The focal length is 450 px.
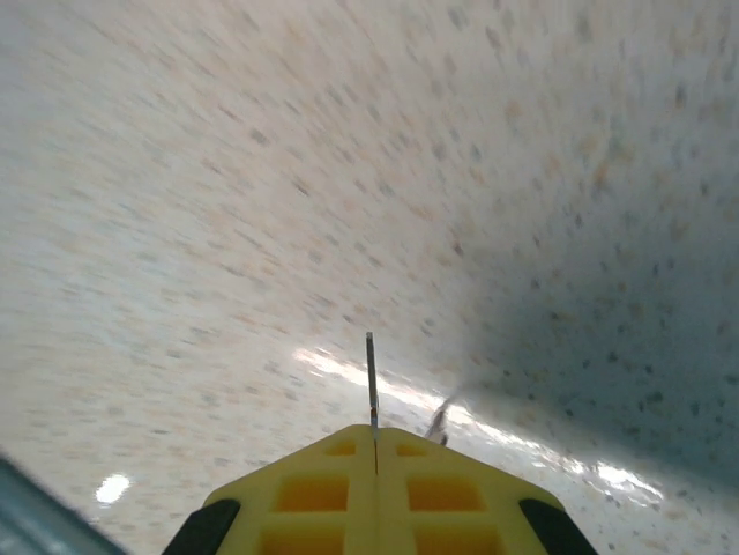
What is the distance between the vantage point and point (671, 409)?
10.5 centimetres

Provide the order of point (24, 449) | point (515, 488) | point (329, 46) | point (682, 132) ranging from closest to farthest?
point (515, 488), point (682, 132), point (329, 46), point (24, 449)

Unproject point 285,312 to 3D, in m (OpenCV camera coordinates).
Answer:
(-0.029, 0.010, 0.151)

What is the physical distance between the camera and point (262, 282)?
15.4 cm

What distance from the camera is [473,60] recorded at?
11.7cm

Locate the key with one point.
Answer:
(371, 383)

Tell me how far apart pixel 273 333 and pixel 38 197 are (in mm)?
144

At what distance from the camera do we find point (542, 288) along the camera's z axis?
115 millimetres

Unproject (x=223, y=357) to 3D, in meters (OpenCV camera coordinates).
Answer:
(-0.054, 0.028, 0.165)

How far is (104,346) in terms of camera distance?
0.643ft

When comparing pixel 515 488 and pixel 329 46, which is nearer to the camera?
pixel 515 488

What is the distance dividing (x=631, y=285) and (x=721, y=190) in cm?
2.7

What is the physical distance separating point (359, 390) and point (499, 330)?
0.048 metres

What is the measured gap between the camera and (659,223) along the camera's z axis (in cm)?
10.3

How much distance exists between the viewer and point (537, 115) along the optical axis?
0.112m

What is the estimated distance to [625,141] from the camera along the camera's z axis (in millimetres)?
104

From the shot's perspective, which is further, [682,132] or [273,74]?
[273,74]

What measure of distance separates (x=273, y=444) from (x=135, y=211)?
106 mm
